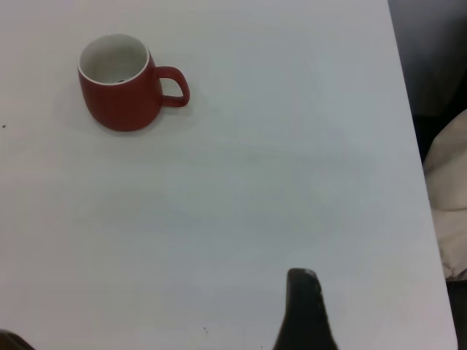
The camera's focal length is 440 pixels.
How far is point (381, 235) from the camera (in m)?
0.476
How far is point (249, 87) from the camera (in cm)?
57.2
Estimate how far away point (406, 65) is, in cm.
108.7
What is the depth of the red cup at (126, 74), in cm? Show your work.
Physical size ≈ 10.5 cm
Edges: (105, 36), (151, 121)
Size in pixels = √((151 - 105)² + (121 - 36)²) = 97 px
Depth = focal length · physical size / size in pixels = 440 · 10.5 / 97 = 47.6 cm
